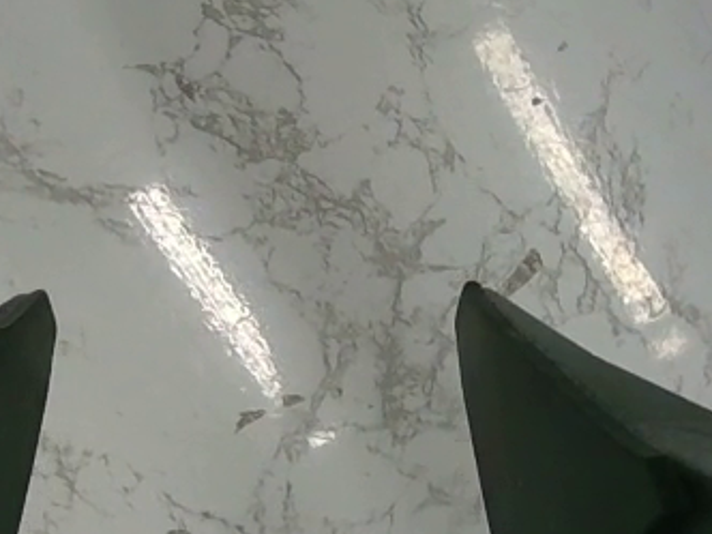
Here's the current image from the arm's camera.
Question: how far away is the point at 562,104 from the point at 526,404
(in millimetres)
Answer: 242

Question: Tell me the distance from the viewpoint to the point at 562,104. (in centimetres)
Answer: 33.6

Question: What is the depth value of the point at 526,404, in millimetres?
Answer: 117

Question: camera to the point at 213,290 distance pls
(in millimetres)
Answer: 337

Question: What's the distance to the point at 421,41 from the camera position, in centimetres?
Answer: 32.1

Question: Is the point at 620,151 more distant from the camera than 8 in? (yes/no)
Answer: Yes

